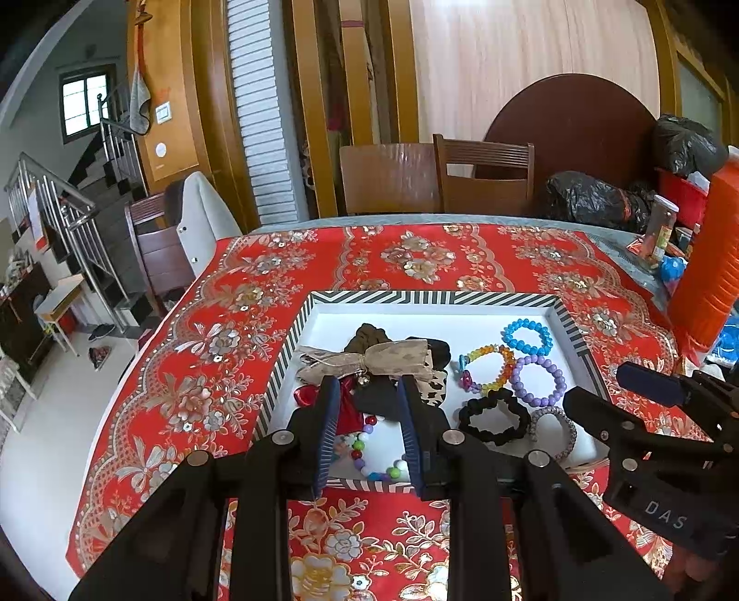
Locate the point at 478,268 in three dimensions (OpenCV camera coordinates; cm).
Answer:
(18.2, -7.1, 45.0)

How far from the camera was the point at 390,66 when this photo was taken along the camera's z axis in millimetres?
783

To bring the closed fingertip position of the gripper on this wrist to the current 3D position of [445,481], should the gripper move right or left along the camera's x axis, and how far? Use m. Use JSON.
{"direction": "right", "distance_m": 0.020}

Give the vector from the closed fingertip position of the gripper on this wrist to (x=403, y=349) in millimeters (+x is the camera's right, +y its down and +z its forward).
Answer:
(28, -2, 103)

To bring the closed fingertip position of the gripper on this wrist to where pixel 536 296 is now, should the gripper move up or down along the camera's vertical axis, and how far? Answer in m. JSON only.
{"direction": "up", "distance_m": 0.054}

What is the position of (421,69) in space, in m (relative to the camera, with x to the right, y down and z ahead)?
(0.205, -0.966, 0.818)

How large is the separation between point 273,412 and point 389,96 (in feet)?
3.816

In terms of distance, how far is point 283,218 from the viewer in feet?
3.830

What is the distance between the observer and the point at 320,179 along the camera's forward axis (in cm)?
104.8

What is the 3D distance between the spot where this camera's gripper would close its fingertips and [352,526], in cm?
14.5

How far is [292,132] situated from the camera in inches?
39.61

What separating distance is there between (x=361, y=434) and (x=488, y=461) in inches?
7.54

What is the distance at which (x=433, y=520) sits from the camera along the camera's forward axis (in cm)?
17.6

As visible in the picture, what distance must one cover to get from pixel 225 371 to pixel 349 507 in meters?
0.221

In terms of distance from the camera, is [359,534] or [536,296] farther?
[536,296]

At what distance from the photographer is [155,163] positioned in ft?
2.834

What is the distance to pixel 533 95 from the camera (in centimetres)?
76.9

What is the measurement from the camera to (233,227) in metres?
0.925

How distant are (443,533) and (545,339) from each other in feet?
0.831

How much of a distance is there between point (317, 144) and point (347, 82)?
0.277 meters

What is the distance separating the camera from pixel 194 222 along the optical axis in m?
0.818

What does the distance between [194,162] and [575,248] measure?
4.347 feet

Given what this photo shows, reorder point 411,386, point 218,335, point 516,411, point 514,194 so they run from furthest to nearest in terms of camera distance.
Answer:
point 514,194
point 218,335
point 516,411
point 411,386

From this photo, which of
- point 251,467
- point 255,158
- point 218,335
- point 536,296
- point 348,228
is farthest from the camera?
point 255,158

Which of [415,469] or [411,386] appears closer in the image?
[415,469]

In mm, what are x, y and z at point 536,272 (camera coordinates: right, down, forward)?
(287, -67, 430)
